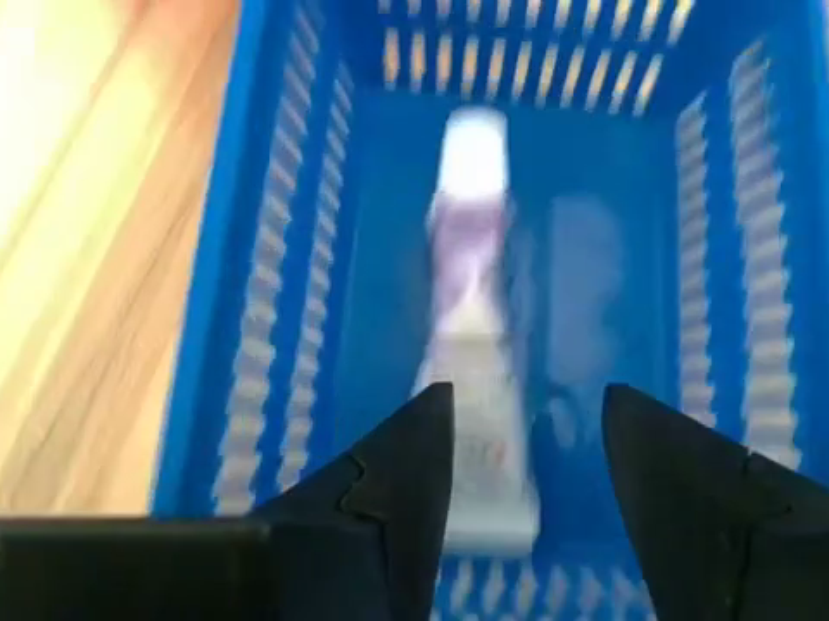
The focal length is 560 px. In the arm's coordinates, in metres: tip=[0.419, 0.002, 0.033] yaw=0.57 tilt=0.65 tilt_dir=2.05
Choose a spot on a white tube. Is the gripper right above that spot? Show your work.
White tube: pixel (475, 345)
Spot straight below the gripper: (522, 421)
Offset right in the image: about -0.011 m
Offset up in the image: about 0.016 m
Image right, in the arm's axes = (cos(yaw), sin(yaw)) = (cos(0.57), sin(0.57)) = (0.842, 0.540)
Image up, in the arm's axes = (-sin(yaw), cos(yaw)) = (-0.540, 0.842)
Move = offset right * image right + offset up * image up = -0.011 * (0.842, 0.540) + 0.016 * (-0.540, 0.842) = (-0.018, 0.008) m
Target = tip + move = (0.419, 0.002) + (-0.018, 0.008) = (0.401, 0.010) m
Length of the move = sqrt((-0.018)^2 + 0.008^2) = 0.01970 m
Lined up (within 0.02 m)? 0.01970 < 0.02, so yes
